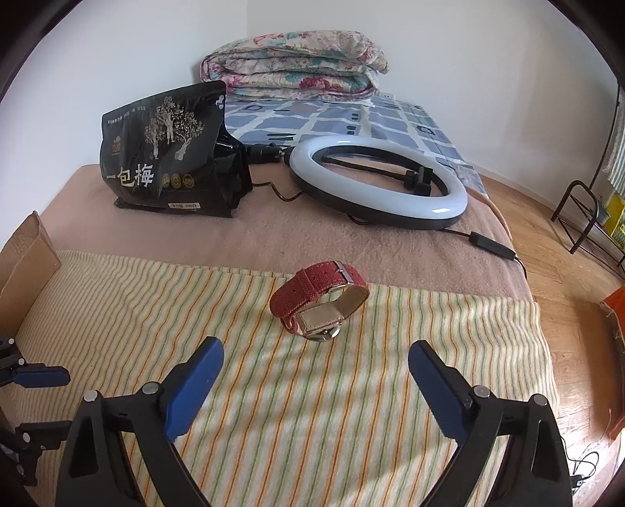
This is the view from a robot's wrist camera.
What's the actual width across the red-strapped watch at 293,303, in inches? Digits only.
2.2
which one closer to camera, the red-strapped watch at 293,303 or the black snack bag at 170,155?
red-strapped watch
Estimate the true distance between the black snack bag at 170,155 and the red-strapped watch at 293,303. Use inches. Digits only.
8.6
